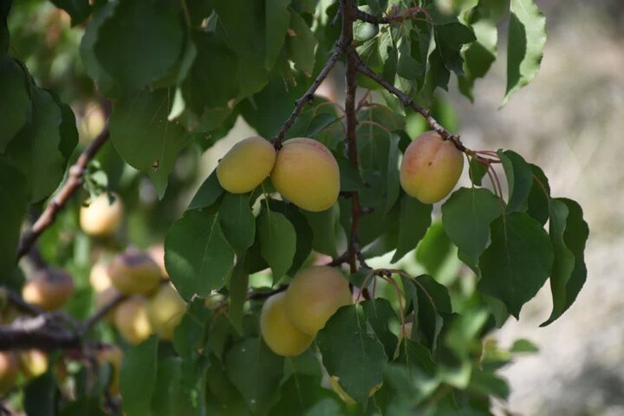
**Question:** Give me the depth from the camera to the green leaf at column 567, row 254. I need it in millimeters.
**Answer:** around 854 mm

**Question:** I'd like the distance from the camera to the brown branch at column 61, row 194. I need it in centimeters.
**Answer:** around 122.7 cm

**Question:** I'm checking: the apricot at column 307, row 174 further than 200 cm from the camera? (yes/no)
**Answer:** no

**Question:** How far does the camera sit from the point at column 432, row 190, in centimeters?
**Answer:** around 88.7 cm

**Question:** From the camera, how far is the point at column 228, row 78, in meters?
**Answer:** around 0.759 m

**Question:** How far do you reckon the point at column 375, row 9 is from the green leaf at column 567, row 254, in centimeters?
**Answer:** around 19.7 cm

